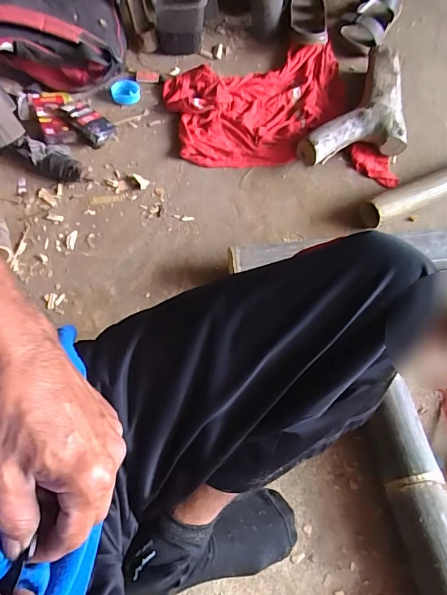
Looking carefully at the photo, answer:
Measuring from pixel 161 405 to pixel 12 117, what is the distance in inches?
26.49

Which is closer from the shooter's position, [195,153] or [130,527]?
[130,527]

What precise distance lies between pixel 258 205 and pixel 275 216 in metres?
0.05

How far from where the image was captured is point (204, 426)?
350 mm

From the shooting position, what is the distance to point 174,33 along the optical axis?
895mm

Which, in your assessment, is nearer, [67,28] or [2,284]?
[2,284]

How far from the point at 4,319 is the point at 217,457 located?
7.93 inches

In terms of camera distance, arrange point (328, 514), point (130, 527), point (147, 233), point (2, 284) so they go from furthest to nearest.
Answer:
point (147, 233), point (328, 514), point (130, 527), point (2, 284)

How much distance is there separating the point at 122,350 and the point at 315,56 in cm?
79.0

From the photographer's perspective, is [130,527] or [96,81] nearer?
[130,527]

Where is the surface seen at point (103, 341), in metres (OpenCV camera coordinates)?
(-0.108, 0.040, 0.390)

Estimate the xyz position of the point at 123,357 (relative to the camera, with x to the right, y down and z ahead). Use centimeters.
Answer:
(-8.3, 4.9, 35.8)

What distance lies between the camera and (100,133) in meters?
0.79

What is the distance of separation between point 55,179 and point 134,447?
0.58 meters

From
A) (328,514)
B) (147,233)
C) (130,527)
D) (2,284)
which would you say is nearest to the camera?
(2,284)

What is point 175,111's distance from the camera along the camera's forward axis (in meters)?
0.86

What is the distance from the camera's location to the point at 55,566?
298 millimetres

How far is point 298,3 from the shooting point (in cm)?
91.4

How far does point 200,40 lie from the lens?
2.937 ft

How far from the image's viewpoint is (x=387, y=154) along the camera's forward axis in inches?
31.68

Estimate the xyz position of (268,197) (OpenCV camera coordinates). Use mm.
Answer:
(82, -182, 790)

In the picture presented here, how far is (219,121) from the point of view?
2.769 ft

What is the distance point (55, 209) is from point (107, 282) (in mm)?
181
